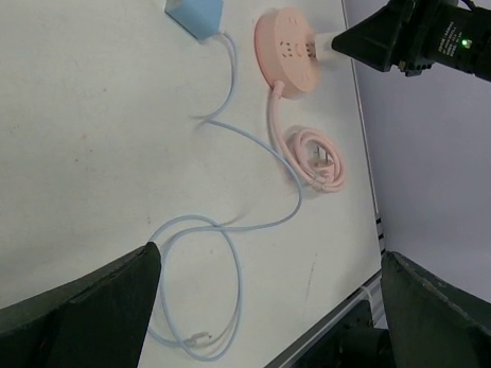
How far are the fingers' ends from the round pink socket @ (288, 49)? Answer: Around 0.386 m, I'd say.
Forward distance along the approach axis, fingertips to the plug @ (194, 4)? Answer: 0.282 m.
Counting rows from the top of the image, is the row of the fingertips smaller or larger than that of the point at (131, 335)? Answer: The row number is smaller for the fingertips.
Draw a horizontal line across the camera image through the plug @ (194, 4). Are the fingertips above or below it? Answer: The fingertips appear below the plug @ (194, 4) in the camera image.
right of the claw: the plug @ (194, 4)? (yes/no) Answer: no
